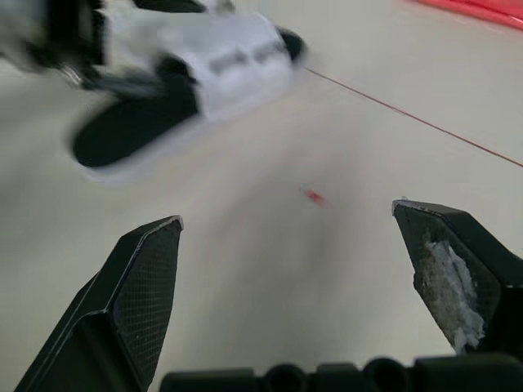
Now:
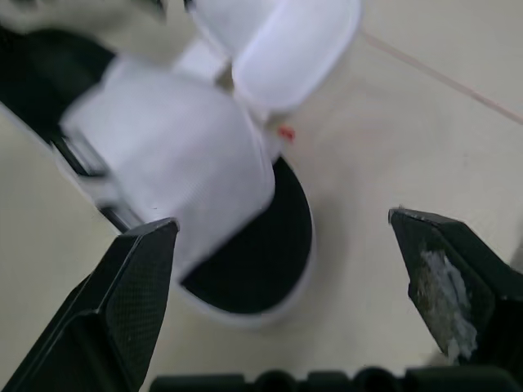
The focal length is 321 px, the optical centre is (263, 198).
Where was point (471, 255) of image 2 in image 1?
on the gripper
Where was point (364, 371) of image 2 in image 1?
on the gripper
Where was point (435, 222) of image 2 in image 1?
on the gripper
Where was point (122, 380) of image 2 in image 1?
on the gripper
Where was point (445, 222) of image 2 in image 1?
on the gripper
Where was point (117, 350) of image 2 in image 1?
on the gripper
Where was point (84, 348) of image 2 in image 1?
on the gripper
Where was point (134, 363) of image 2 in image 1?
on the gripper
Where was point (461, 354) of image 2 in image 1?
on the gripper
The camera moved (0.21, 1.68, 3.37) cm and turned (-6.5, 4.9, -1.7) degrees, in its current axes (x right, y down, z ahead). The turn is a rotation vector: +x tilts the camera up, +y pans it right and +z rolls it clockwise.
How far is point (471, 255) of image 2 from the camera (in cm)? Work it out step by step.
In image 1: it moves with the camera, so can't triangulate
Depth by eye ≈ 6.6 cm
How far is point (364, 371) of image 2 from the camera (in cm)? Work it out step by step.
In image 1: it moves with the camera, so can't triangulate
Depth by eye ≈ 5.6 cm
